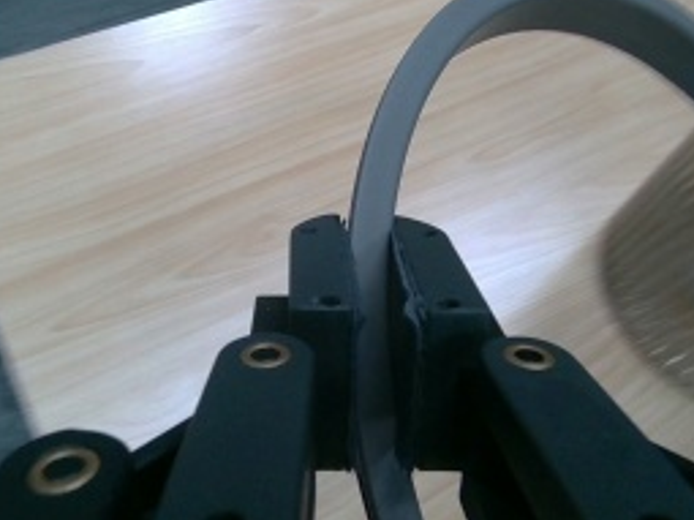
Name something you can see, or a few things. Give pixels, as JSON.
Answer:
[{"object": "ring", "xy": [570, 42]}]

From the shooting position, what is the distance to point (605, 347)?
0.375m

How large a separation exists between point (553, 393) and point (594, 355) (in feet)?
1.083

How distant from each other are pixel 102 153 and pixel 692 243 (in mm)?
358

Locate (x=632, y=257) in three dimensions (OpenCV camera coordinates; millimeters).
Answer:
(177, -1, 372)

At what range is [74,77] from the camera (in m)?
0.407

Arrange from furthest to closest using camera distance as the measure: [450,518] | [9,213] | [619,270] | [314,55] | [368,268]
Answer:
1. [314,55]
2. [619,270]
3. [9,213]
4. [450,518]
5. [368,268]

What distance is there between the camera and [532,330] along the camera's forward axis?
0.373 m

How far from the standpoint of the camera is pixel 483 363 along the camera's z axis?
0.079 m

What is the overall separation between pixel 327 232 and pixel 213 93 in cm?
34.2

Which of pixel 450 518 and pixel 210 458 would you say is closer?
pixel 210 458

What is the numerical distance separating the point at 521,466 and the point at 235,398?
0.111ft

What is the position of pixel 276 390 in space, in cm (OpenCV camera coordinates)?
(-0.9, 1.6, 7.0)

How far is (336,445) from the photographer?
0.087m

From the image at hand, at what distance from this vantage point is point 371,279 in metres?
0.107

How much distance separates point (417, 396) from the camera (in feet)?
0.283

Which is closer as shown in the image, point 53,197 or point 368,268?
point 368,268

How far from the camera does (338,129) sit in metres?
0.422
